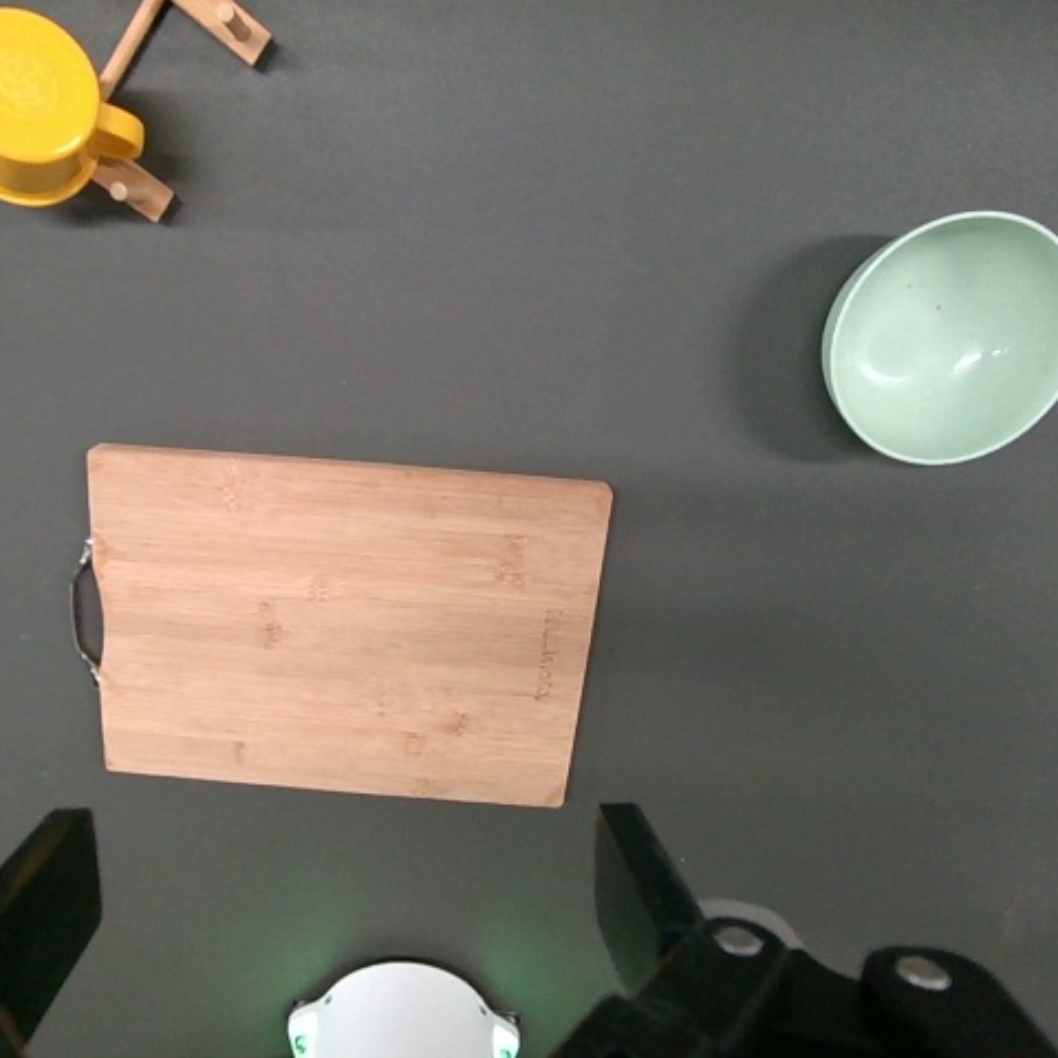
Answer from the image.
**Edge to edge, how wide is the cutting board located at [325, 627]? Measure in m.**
0.324 meters

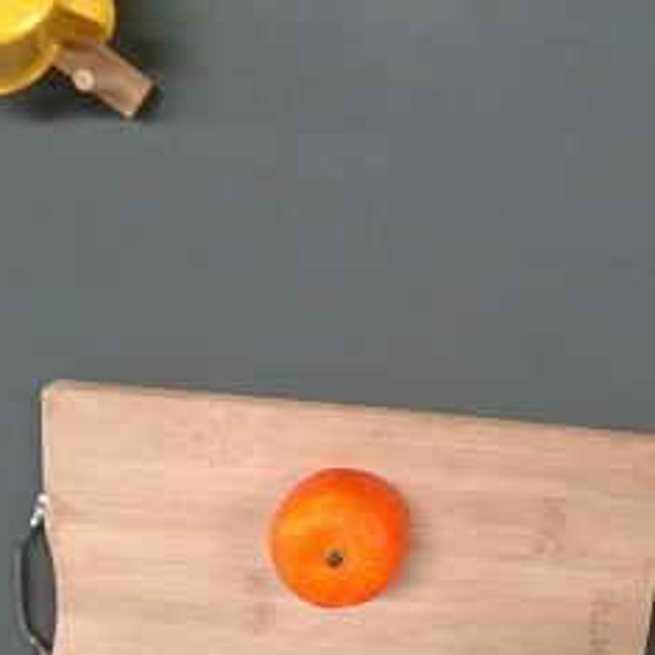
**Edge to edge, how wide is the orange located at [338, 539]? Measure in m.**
0.069 meters

